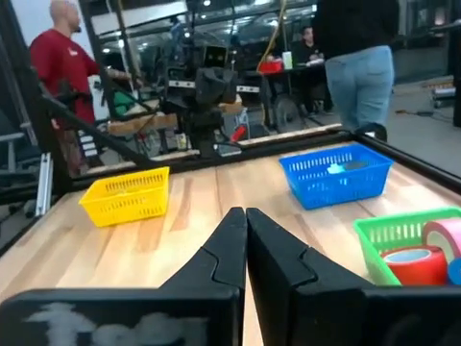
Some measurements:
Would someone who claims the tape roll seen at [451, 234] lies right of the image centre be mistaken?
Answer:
no
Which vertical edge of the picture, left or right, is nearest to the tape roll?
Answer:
right
